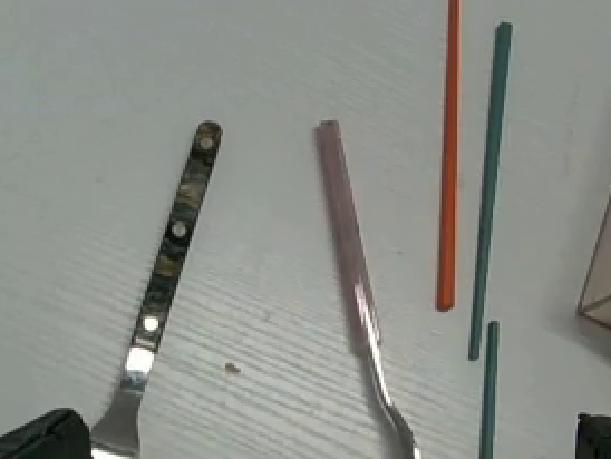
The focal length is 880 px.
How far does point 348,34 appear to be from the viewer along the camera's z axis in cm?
46.5

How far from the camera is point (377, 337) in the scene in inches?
16.36

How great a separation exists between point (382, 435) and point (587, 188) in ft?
0.589

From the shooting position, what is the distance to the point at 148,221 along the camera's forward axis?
1.348ft

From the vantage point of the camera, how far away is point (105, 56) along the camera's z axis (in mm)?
432

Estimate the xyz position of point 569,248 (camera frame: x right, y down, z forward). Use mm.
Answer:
(140, 10, 456)

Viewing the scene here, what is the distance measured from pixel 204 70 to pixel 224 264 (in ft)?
0.321

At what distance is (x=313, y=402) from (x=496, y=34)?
227mm

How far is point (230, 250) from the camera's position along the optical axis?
1.364 ft

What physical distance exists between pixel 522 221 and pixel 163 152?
18.5 centimetres

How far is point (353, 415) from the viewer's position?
0.403m

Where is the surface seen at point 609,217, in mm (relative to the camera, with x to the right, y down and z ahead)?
(164, -7, 467)

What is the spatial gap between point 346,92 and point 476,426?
180 mm

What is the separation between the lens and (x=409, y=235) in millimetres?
438

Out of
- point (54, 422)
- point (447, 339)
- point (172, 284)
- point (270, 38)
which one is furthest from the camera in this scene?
point (270, 38)

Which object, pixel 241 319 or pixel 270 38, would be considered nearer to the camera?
pixel 241 319

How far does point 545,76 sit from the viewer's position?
0.485 meters

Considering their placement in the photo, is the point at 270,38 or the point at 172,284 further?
the point at 270,38

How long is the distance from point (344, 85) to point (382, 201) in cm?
6.3

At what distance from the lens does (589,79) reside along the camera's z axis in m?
0.492

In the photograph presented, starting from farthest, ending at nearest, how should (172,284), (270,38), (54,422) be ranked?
(270,38) → (172,284) → (54,422)

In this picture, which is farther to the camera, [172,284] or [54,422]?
[172,284]

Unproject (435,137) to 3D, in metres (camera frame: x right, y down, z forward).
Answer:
(0.068, -0.047, 0.458)
